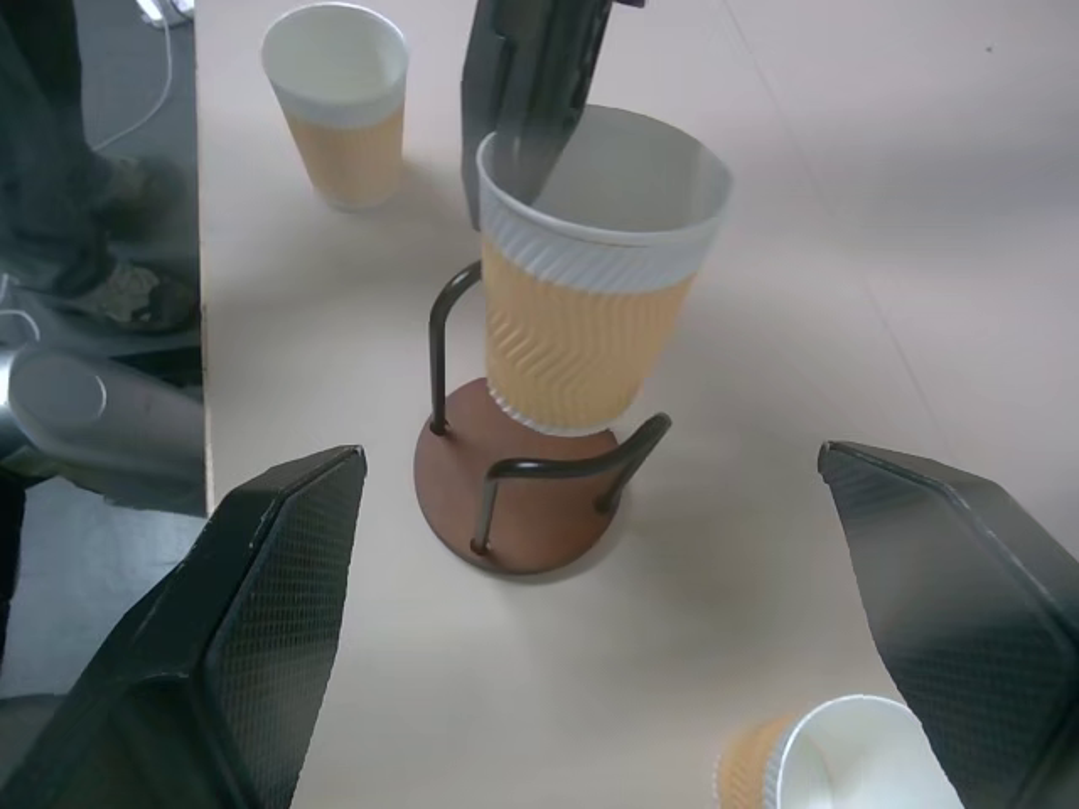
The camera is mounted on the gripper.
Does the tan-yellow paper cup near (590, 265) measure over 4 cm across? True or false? True.
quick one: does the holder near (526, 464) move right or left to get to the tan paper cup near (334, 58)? left
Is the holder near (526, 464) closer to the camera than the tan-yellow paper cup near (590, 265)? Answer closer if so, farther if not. farther
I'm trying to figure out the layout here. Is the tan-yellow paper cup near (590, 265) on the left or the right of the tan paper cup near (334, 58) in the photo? right
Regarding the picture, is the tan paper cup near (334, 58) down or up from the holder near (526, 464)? up
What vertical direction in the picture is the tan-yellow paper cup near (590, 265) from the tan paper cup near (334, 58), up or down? down
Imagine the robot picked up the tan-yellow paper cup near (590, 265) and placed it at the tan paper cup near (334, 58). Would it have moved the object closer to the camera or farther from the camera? farther
